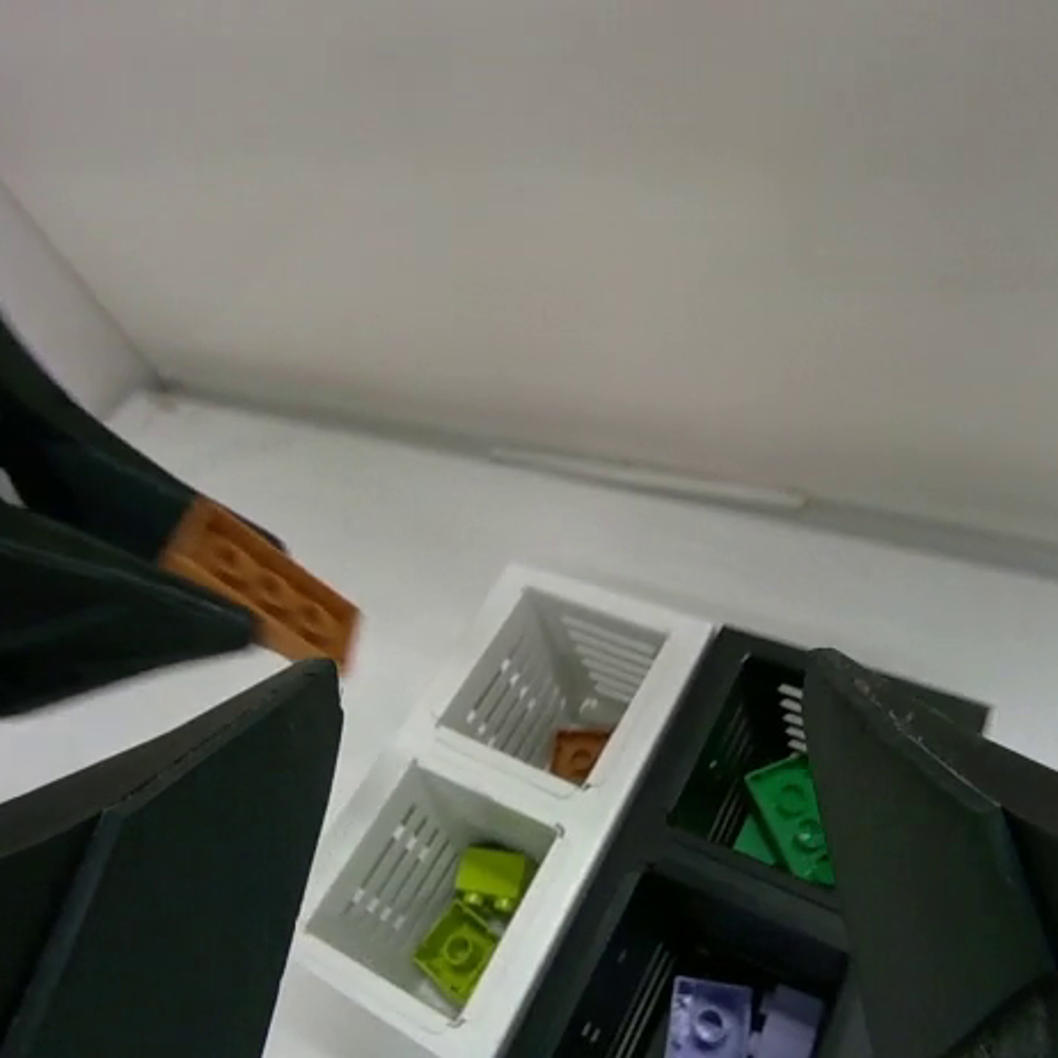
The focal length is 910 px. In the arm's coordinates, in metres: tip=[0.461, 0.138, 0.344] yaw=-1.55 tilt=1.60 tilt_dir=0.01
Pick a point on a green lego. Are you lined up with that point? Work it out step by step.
Green lego: at (493, 875)
Where the gripper would land if lowered vertically: (751, 1055)
Error right in the picture ~ -0.107 m
Error up in the picture ~ 0.078 m
Picture right, in the arm's axes = (cos(yaw), sin(yaw)) = (cos(-1.55), sin(-1.55)) = (0.021, -1.000)
Picture up, in the arm's axes = (-sin(yaw), cos(yaw)) = (1.000, 0.021)
Move = error right * picture right + error up * picture up = -0.107 * (0.021, -1.000) + 0.078 * (1.000, 0.021) = (0.076, 0.109) m
New position = tip + move = (0.461, 0.138) + (0.076, 0.109) = (0.537, 0.247) m
Length of the move = sqrt(0.076**2 + 0.109**2) = 0.133 m
Lined up (within 0.02 m)? 0.133 >= 0.02, so no
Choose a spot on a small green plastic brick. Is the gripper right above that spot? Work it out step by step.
Small green plastic brick: at (456, 949)
Where the gripper would land if lowered vertically: (751, 1055)
Error right in the picture ~ -0.129 m
Error up in the picture ~ 0.054 m
Picture right, in the arm's axes = (cos(yaw), sin(yaw)) = (cos(-1.55), sin(-1.55)) = (0.021, -1.000)
Picture up, in the arm's axes = (-sin(yaw), cos(yaw)) = (1.000, 0.021)
Move = error right * picture right + error up * picture up = -0.129 * (0.021, -1.000) + 0.054 * (1.000, 0.021) = (0.051, 0.130) m
New position = tip + move = (0.461, 0.138) + (0.051, 0.130) = (0.512, 0.268) m
Length of the move = sqrt(0.051**2 + 0.130**2) = 0.140 m
Lined up (within 0.02 m)? 0.140 >= 0.02, so no
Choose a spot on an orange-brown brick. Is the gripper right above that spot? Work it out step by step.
Orange-brown brick: at (305, 619)
Where the gripper would land if lowered vertically: (751, 1055)
Error right in the picture ~ -0.111 m
Error up in the picture ~ 0.091 m
Picture right, in the arm's axes = (cos(yaw), sin(yaw)) = (cos(-1.55), sin(-1.55)) = (0.021, -1.000)
Picture up, in the arm's axes = (-sin(yaw), cos(yaw)) = (1.000, 0.021)
Move = error right * picture right + error up * picture up = -0.111 * (0.021, -1.000) + 0.091 * (1.000, 0.021) = (0.089, 0.113) m
New position = tip + move = (0.461, 0.138) + (0.089, 0.113) = (0.550, 0.251) m
Length of the move = sqrt(0.089**2 + 0.113**2) = 0.144 m
Lined up (within 0.02 m)? 0.144 >= 0.02, so no
